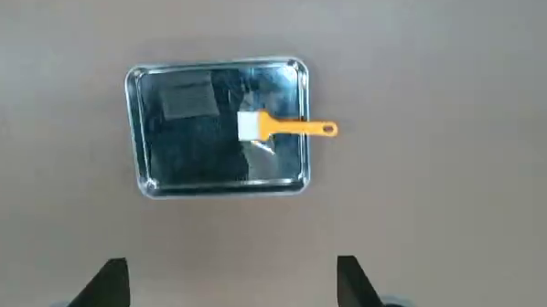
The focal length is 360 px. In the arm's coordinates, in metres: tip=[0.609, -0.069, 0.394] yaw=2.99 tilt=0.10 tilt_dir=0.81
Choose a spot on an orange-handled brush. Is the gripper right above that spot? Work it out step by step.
Orange-handled brush: at (286, 126)
Going straight down, the gripper lands at: (265, 120)
Offset right in the picture ≈ 0.031 m
Offset up in the picture ≈ -0.007 m
Picture right, in the arm's axes = (cos(yaw), sin(yaw)) = (cos(2.99), sin(2.99)) = (-0.989, 0.151)
Picture up, in the arm's axes = (-sin(yaw), cos(yaw)) = (-0.151, -0.989)
Move = offset right · picture right + offset up · picture up = 0.031 · (-0.989, 0.151) + (-0.007) · (-0.151, -0.989) = (-0.030, 0.012) m
New position = tip + move = (0.609, -0.069) + (-0.030, 0.012) = (0.579, -0.057) m
Length of the move = √((-0.030)² + 0.012²) = 0.032 m
Lined up (within 0.02 m)? 0.032 ≥ 0.02, so no
